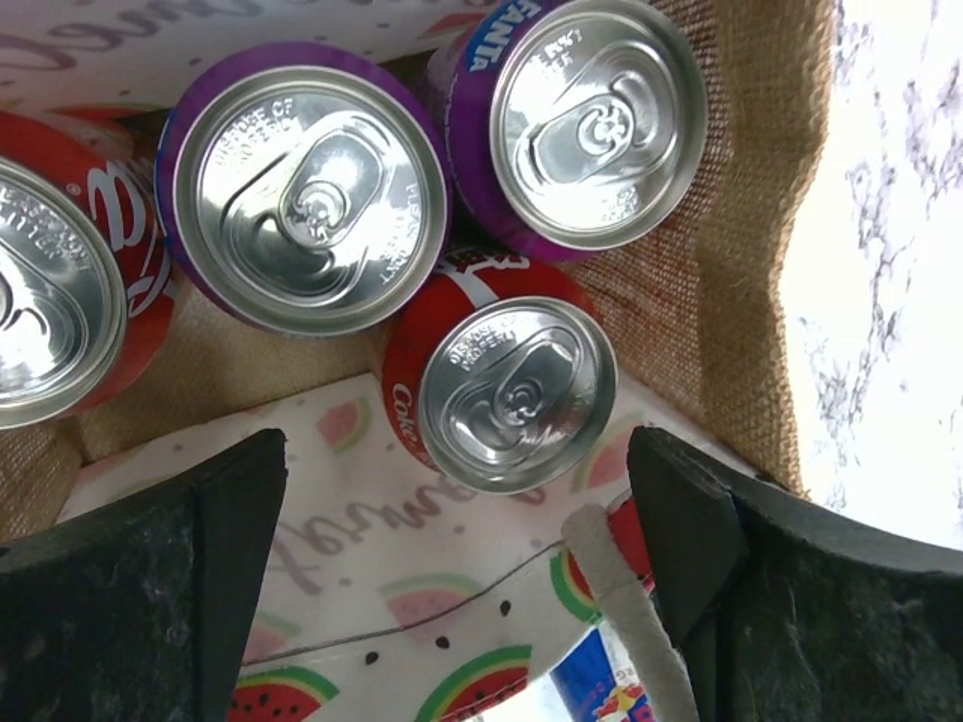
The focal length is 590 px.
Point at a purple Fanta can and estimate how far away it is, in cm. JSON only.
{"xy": [306, 203], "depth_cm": 11.9}
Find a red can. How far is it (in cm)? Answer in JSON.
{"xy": [497, 364], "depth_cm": 14.4}
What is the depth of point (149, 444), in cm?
22.5
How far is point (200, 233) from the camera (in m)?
0.115
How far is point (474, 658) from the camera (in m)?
0.146
